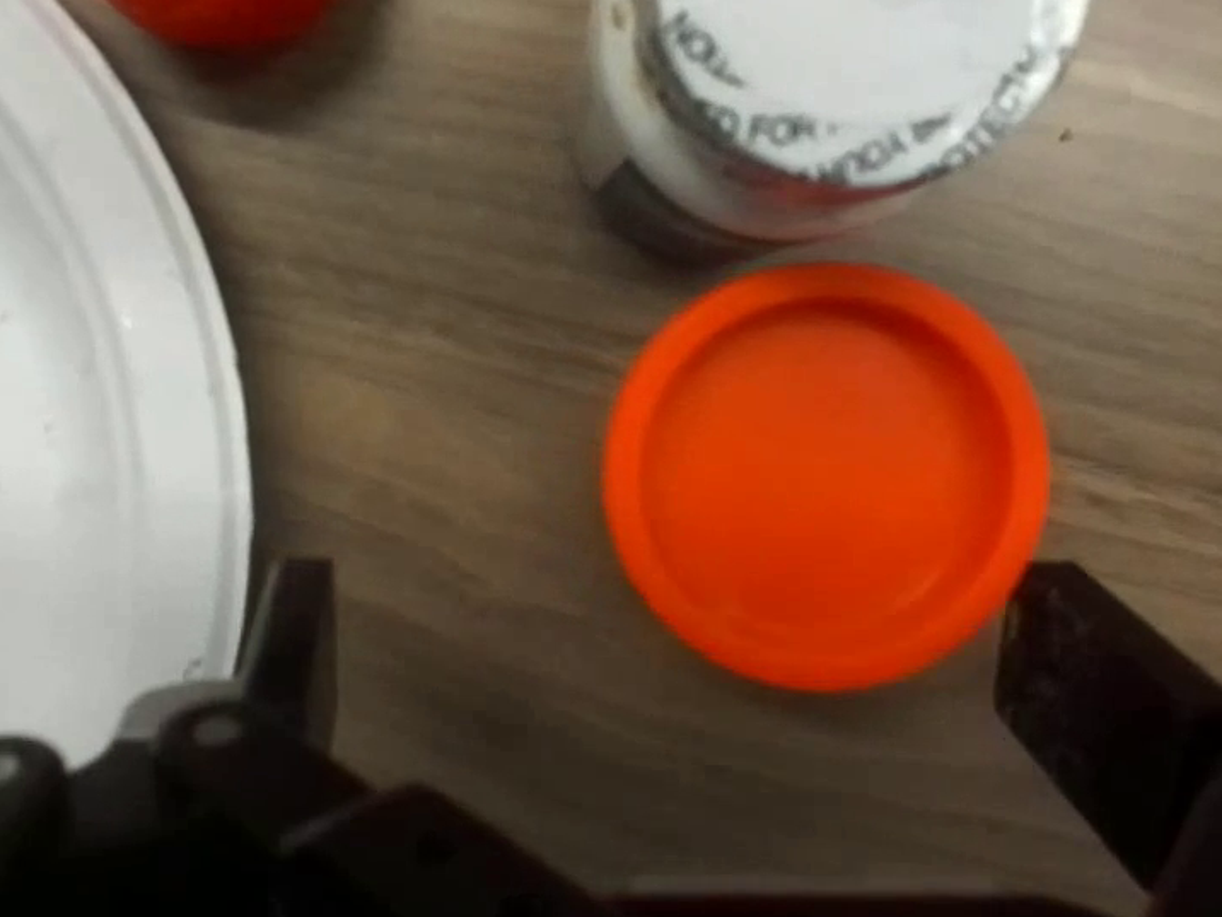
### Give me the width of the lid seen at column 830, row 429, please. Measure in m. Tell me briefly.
The lid seen at column 830, row 429 is approximately 0.051 m in width.

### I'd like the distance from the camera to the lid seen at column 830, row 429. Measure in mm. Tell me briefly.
From the lens, the lid seen at column 830, row 429 is about 149 mm away.

